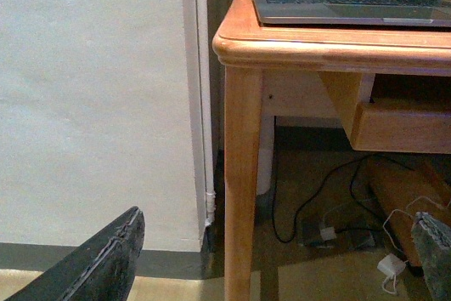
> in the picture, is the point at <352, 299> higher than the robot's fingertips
No.
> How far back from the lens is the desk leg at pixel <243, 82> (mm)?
334 mm.
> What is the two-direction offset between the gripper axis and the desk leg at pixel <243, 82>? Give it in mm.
Left: 13 mm, down: 39 mm.
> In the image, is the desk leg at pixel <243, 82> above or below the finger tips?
Above.
